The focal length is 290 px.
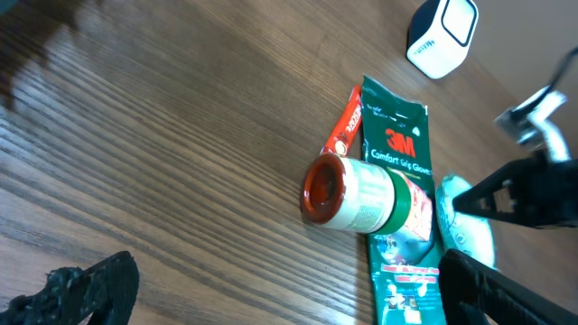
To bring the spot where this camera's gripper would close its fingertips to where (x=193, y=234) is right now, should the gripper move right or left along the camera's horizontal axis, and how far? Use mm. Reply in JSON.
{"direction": "left", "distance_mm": 72}

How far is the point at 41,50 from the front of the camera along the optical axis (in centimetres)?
20.5

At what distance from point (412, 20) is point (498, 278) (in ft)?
1.83

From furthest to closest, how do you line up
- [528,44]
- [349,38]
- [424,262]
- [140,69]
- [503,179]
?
[528,44]
[349,38]
[424,262]
[503,179]
[140,69]

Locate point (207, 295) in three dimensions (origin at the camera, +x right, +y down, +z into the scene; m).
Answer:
(-0.061, 0.097, 0.214)

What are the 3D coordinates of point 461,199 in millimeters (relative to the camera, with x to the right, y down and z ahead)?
(194, 42, 330)

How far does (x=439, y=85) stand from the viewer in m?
0.53

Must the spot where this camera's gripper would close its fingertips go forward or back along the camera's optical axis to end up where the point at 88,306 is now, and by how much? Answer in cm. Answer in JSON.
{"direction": "back", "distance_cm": 2.9}

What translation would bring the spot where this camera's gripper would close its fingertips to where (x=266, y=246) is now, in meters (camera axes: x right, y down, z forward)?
(-0.019, 0.038, 0.155)

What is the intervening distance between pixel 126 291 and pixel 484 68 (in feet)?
2.71

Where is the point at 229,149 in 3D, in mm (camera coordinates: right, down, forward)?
(-54, -12, 260)

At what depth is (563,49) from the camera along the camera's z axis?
24.09 inches

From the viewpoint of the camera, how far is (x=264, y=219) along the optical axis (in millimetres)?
257

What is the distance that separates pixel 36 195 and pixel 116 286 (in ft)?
0.50

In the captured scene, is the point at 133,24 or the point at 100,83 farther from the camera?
the point at 133,24

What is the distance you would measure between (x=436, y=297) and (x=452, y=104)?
0.53 m

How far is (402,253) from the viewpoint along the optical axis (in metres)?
0.32

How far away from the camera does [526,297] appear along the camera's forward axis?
0.06 metres

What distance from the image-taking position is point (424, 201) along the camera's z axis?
12.79 inches

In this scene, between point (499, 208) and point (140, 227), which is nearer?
point (140, 227)

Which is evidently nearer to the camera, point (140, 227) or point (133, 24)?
point (140, 227)

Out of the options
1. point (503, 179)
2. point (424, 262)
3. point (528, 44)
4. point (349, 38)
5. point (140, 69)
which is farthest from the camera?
point (528, 44)

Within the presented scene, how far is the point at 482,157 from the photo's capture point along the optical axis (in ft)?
1.75

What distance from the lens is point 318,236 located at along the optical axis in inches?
11.12

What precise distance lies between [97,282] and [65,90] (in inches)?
7.53

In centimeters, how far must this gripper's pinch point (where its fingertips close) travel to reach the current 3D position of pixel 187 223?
14.9
